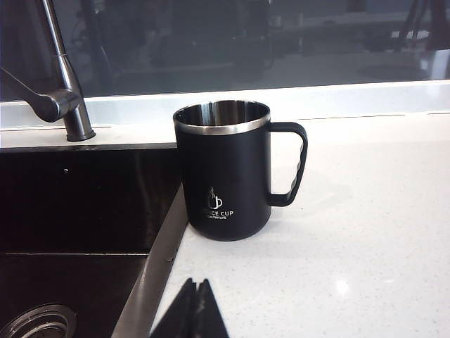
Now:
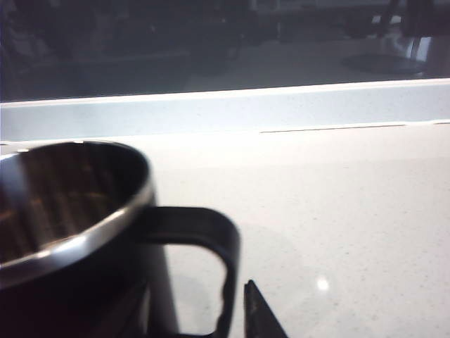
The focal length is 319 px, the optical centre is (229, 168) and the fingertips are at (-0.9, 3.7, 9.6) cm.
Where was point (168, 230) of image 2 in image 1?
[278, 124]
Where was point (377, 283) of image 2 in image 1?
[375, 189]
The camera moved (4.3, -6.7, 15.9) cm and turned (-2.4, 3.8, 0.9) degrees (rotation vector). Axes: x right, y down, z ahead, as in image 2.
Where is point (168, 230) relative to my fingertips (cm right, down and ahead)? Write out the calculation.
In image 1: (278, 124)
Lens distortion: small
With the camera's turn undone = (278, 124) rotated by (2.4, -3.8, -0.9) degrees = (256, 110)
Parallax in y = 110 − 230 = -120 px
Pixels from centre = 110 − 168 = -58 px
Depth = (focal length × move down − pixels from centre × move ahead) ÷ parallax = (319 × (-6.7) − (-58) × 15.9) ÷ (-120) = (-2137.3 − (-922.2)) ÷ (-120) = -1215.1 ÷ (-120) = 10.1 cm
Right of the camera = (x − centre x) × depth ÷ focal length = (168 − 229) × 10.1 ÷ 319 = -1.9 cm
Down from the camera = (y − centre y) × depth ÷ focal length = (230 − 168) × 10.1 ÷ 319 = 2.0 cm
Offset = (right, down, depth) − fingertips = (-1.9, 2.0, 10.1) − (-0.9, 3.7, 9.6) = (-1.0, -1.7, 0.5) cm
Between the fingers? maybe
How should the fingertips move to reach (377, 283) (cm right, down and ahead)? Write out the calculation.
In image 1: (375, 189)
Lens distortion: small
With the camera's turn undone = (375, 189) rotated by (2.4, -3.8, -0.9) degrees = (350, 173)
Parallax in y = 173 − 283 = -110 px
Pixels from centre = 173 − 168 = 5 px
Depth = (focal length × move down − pixels from centre × move ahead) ÷ parallax = (319 × (-6.7) − 5 × 15.9) ÷ (-110) = (-2137.3 − 79.5) ÷ (-110) = -2216.8 ÷ (-110) = 20.2 cm
Right of the camera = (x − centre x) × depth ÷ focal length = (377 − 229) × 20.2 ÷ 319 = 9.4 cm
Down from the camera = (y − centre y) × depth ÷ focal length = (283 − 168) × 20.2 ÷ 319 = 7.3 cm
Offset = (right, down, depth) − fingertips = (9.4, 7.3, 20.2) − (-0.9, 3.7, 9.6) = (10.3, 3.6, 10.6) cm
Between the fingers? no
